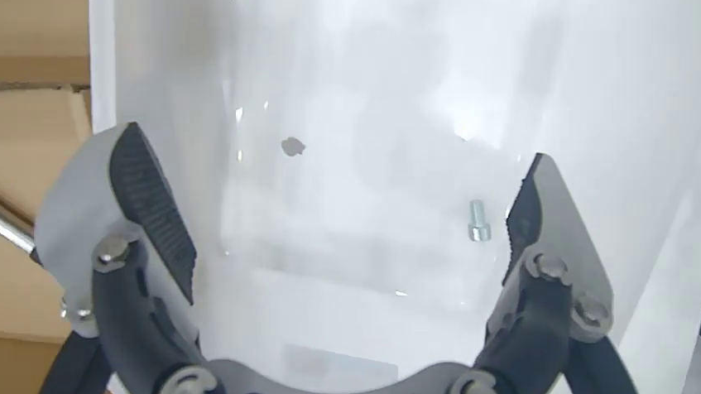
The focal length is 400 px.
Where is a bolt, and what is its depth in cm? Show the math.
Location: (477, 221)
Endpoints: (479, 199), (479, 242)
Span in the image = 242 - 199 = 43 px
Physical span ≈ 2.6 cm
Depth = focal length · physical span / span in the image = 400 · 2.6 / 43 = 24.2 cm
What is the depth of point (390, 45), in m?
0.208
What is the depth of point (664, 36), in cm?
18.1
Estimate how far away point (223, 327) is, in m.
0.269
